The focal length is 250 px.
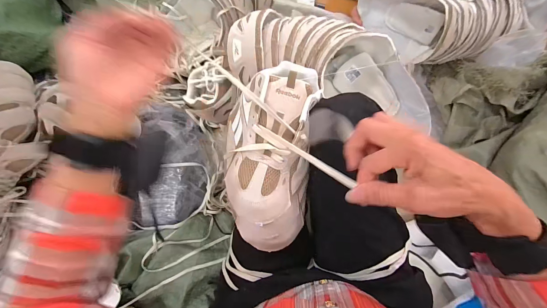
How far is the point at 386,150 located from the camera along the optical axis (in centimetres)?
21.9

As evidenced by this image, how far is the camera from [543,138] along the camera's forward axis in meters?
0.501

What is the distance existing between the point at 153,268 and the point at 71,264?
45.2 centimetres

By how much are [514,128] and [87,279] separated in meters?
0.920

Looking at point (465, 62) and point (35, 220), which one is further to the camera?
point (465, 62)

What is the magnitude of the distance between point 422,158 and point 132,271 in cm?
69.5

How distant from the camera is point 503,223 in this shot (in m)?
0.196

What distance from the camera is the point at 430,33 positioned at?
684 mm

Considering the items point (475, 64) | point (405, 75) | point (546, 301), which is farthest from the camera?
point (475, 64)

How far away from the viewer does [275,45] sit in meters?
0.449

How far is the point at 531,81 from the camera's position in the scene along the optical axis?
0.610m

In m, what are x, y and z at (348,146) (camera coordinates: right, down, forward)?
(0.074, -0.008, 0.251)

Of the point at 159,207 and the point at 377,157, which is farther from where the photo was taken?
the point at 159,207

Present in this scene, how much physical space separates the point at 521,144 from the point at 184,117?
0.853 meters

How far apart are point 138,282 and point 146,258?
0.176 feet

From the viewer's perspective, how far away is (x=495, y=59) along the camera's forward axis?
67.5cm

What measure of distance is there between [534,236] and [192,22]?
862mm

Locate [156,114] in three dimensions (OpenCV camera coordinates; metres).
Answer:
(-0.339, -0.113, 0.731)

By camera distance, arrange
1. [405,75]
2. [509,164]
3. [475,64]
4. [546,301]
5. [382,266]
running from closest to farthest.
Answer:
[546,301] → [382,266] → [405,75] → [509,164] → [475,64]

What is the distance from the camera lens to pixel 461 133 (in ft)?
2.287

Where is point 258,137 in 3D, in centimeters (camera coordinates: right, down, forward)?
(-2.1, -2.2, 35.2)

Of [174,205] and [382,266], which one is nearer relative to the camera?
[382,266]

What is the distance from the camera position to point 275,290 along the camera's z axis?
379 mm
